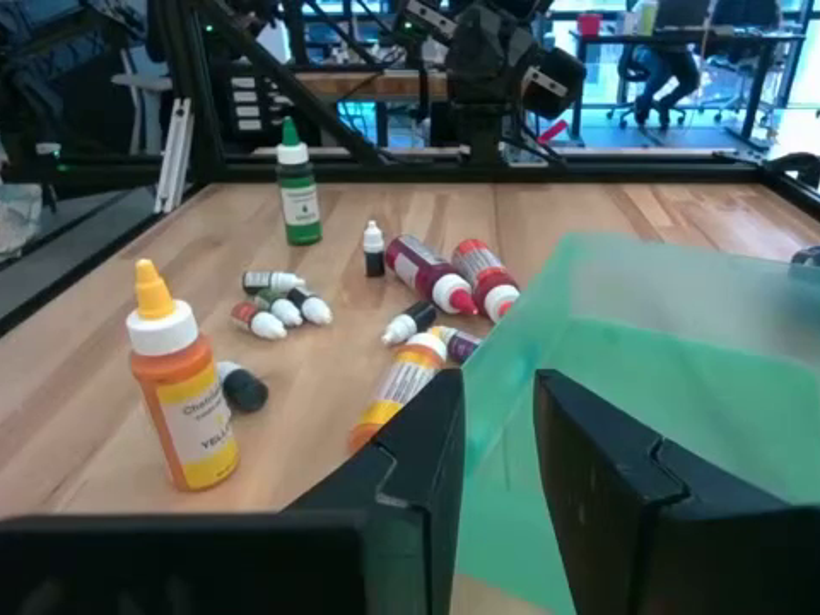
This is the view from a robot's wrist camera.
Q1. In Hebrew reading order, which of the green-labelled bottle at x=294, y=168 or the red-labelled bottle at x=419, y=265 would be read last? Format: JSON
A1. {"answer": "the green-labelled bottle"}

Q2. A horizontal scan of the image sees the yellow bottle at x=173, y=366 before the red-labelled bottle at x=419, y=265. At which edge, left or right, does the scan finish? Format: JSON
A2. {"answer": "right"}

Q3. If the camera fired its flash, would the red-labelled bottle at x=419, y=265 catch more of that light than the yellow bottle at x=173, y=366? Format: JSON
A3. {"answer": "no"}

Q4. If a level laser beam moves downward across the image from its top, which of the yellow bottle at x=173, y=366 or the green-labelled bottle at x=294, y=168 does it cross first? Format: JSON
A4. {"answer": "the green-labelled bottle"}

